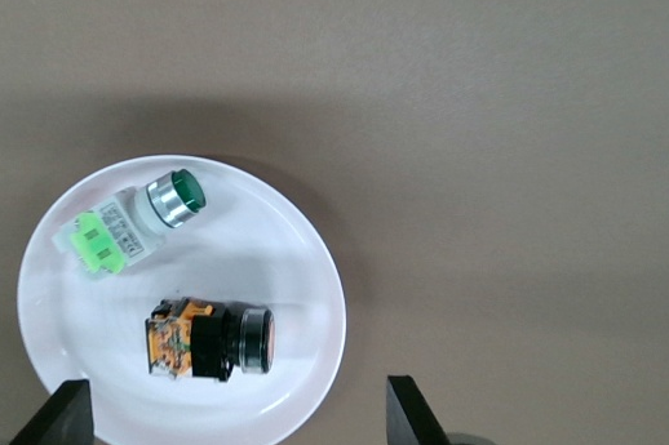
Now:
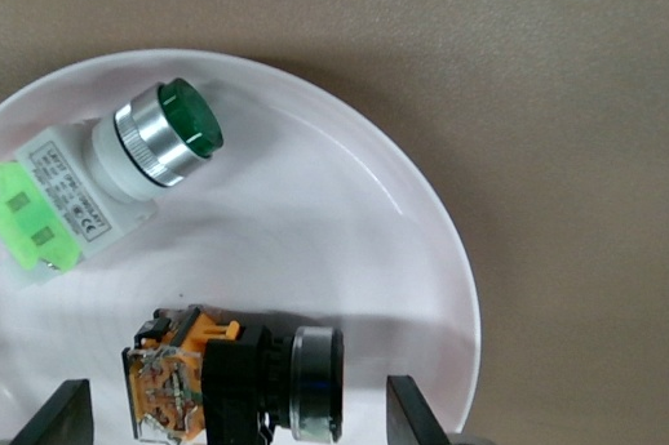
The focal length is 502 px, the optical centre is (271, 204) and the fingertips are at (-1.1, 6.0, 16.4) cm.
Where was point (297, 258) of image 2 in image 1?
[247, 269]
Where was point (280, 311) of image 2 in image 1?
[236, 300]
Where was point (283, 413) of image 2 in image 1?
[236, 356]
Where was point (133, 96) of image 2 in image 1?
[158, 177]
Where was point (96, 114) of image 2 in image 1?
[136, 183]
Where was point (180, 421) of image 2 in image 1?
[176, 362]
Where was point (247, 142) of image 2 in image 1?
[219, 202]
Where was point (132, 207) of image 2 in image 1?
[153, 238]
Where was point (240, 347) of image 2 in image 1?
[212, 319]
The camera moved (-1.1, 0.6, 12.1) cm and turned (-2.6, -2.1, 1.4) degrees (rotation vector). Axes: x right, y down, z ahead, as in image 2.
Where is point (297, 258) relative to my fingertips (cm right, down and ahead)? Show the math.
Same point in image 1: (247, 269)
Lens distortion: small
Corrected for the turn = (247, 269) rotated by (2.6, 2.1, -1.4) degrees = (267, 246)
Shift in x = 267 − 297 = -30 px
Pixels from centre = 267 − 271 = -4 px
Depth = (focal length × move right − pixels from centre × move ahead) / shift = (502 × (-1.1) − (-4) × 12.1) / (-30) = (-552.2 − (-48.4)) / (-30) = -503.8 / (-30) = 16.8 cm
Right of the camera = (x − centre x) × depth / focal length = (297 − 271) × 16.8 / 502 = 0.9 cm
Down from the camera = (y − centre y) × depth / focal length = (258 − 204) × 16.8 / 502 = 1.8 cm
From the fingertips = (right, down, depth) − fingertips = (0.9, 1.8, 16.8) − (-1.1, 6.0, 16.4) = (2.0, -4.2, 0.4) cm
If I closed now, would that point be between the fingertips? no
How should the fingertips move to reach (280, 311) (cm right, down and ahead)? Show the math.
Same point in image 1: (236, 300)
Lens distortion: small
Corrected for the turn = (236, 300) rotated by (2.6, 2.1, -1.4) degrees = (257, 277)
Shift in y = 277 − 311 = -34 px
Pixels from centre = 277 − 204 = 73 px
Depth = (focal length × move down − pixels from centre × move ahead) / shift = (502 × 0.6 − 73 × 12.1) / (-34) = (301.2 − 883.3) / (-34) = -582.1 / (-34) = 17.1 cm
Right of the camera = (x − centre x) × depth / focal length = (280 − 271) × 17.1 / 502 = 0.3 cm
Down from the camera = (y − centre y) × depth / focal length = (311 − 204) × 17.1 / 502 = 3.6 cm
From the fingertips = (right, down, depth) − fingertips = (0.3, 3.6, 17.1) − (-1.1, 6.0, 16.4) = (1.4, -2.4, 0.7) cm
If I closed now, would that point be between the fingertips? no
